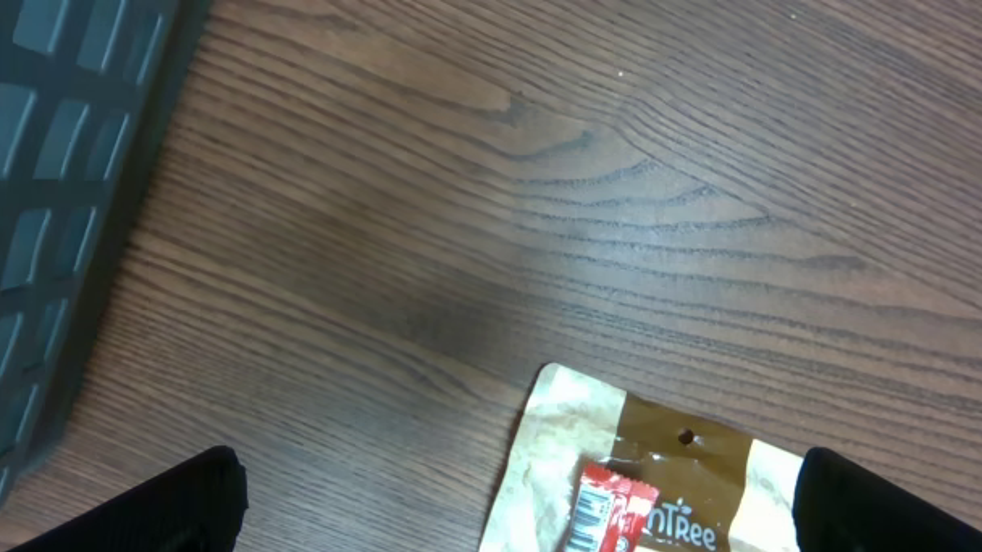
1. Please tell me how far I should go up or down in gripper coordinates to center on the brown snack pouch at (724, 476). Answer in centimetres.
Down: 12.2 centimetres
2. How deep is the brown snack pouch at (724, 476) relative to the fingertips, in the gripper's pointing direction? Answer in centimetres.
Approx. 12.0 centimetres
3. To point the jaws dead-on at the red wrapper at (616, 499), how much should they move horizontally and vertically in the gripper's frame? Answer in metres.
Right: 0.046 metres, down: 0.111 metres
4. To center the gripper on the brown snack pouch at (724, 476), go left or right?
Right
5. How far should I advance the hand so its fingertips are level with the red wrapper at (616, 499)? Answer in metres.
Approx. 0.096 metres
